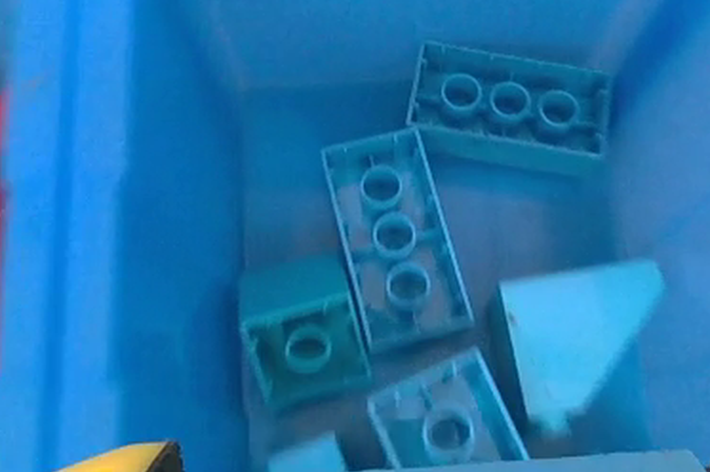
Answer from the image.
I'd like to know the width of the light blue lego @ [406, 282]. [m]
0.032

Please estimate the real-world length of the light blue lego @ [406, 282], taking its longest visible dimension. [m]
0.065

